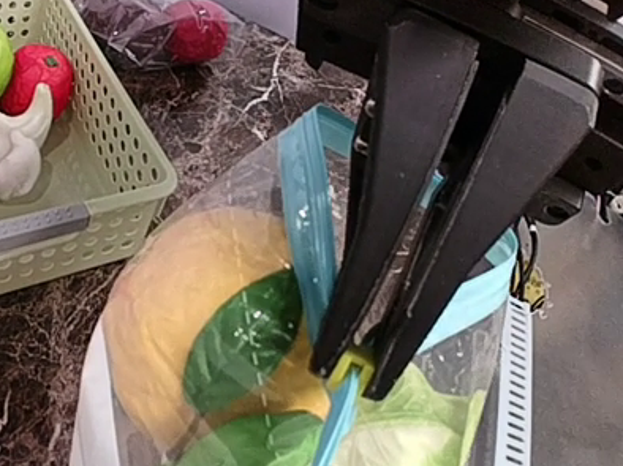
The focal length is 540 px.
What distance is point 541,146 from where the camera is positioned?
0.104 m

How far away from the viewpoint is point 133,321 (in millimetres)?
127

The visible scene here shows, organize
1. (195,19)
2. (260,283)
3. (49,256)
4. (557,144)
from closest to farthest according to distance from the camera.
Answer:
(557,144) → (260,283) → (49,256) → (195,19)

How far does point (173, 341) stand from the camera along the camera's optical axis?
12.4cm

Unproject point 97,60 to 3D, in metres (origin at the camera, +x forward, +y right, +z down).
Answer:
(0.370, -0.160, -0.129)

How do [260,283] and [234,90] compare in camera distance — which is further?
[234,90]

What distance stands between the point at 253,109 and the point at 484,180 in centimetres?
46.9

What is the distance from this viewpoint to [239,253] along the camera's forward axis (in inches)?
5.24

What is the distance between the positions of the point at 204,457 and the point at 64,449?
20.6 centimetres

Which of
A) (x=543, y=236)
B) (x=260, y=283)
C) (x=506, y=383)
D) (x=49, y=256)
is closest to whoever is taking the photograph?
(x=260, y=283)

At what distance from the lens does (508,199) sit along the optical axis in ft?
0.346

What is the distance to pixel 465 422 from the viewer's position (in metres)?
0.164

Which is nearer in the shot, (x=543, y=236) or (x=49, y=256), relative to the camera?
(x=49, y=256)

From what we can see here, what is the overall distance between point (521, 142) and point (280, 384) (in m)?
0.074

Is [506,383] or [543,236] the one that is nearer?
[506,383]

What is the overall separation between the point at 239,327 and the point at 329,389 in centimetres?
2.7

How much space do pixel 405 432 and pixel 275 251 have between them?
6.6cm

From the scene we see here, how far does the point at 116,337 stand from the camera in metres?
0.128

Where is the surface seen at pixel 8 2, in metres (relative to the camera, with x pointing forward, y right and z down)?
(0.412, -0.276, -0.211)

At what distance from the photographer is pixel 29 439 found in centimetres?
26.3

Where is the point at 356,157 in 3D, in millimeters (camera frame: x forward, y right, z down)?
(120, 10, -17)

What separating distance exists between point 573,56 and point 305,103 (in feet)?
1.667

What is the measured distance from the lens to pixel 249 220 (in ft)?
0.457
